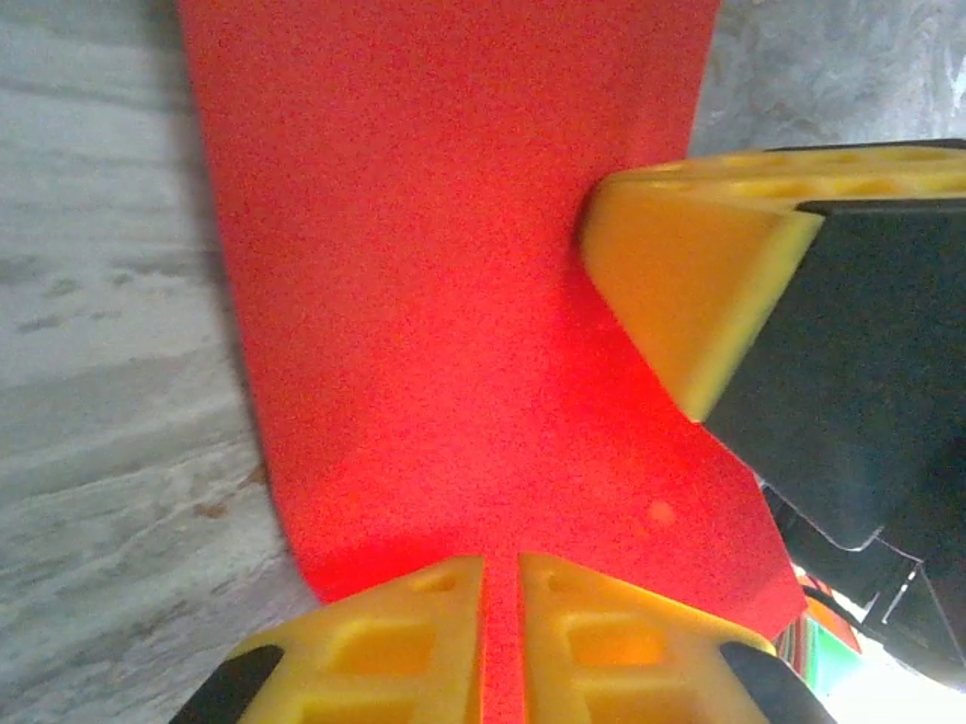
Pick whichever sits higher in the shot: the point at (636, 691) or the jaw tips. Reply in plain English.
In the shot, the jaw tips appear higher than the point at (636, 691).

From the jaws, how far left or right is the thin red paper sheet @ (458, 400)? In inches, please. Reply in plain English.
Roughly 0.3 inches left.

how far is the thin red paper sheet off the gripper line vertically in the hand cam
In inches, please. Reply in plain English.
That's 0.8 inches up, gripper frame.

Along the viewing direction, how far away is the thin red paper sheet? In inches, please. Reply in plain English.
Depth: 4.1 inches.

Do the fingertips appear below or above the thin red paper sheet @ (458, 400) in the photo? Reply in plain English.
The fingertips appear below the thin red paper sheet @ (458, 400) in the photo.

